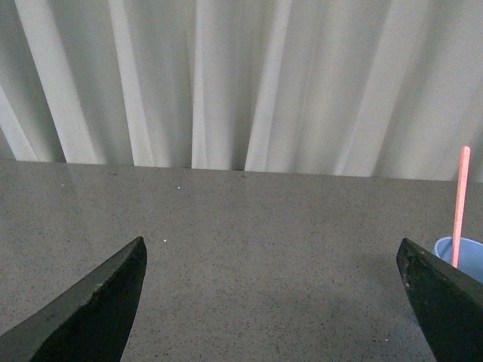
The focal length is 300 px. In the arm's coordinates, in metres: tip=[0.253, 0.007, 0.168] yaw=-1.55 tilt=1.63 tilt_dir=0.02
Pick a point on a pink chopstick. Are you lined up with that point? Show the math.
Pink chopstick: at (456, 237)
Going straight down, the gripper lands: below the picture
Gap right in the picture ~ 0.224 m
Gap up in the picture ~ 0.174 m
Picture right, in the arm's axes = (cos(yaw), sin(yaw)) = (cos(-1.55), sin(-1.55)) = (0.021, -1.000)
Picture up, in the arm's axes = (-sin(yaw), cos(yaw)) = (1.000, 0.021)
Move = gap right * picture right + gap up * picture up = 0.224 * (0.021, -1.000) + 0.174 * (1.000, 0.021) = (0.179, -0.220) m
New position = tip + move = (0.253, 0.007) + (0.179, -0.220) = (0.432, -0.213) m
Distance to move = sqrt(0.179**2 + (-0.220)**2) = 0.284 m
Lined up (within 0.02 m)? 0.284 >= 0.02, so no
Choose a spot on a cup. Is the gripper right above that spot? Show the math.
Cup: at (470, 260)
Going straight down, the gripper lands: below the picture
Gap right in the picture ~ 0.268 m
Gap up in the picture ~ 0.193 m
Picture right, in the arm's axes = (cos(yaw), sin(yaw)) = (cos(-1.55), sin(-1.55)) = (0.021, -1.000)
Picture up, in the arm's axes = (-sin(yaw), cos(yaw)) = (1.000, 0.021)
Move = gap right * picture right + gap up * picture up = 0.268 * (0.021, -1.000) + 0.193 * (1.000, 0.021) = (0.199, -0.264) m
New position = tip + move = (0.253, 0.007) + (0.199, -0.264) = (0.452, -0.257) m
Distance to move = sqrt(0.199**2 + (-0.264)**2) = 0.331 m
Lined up (within 0.02 m)? 0.331 >= 0.02, so no
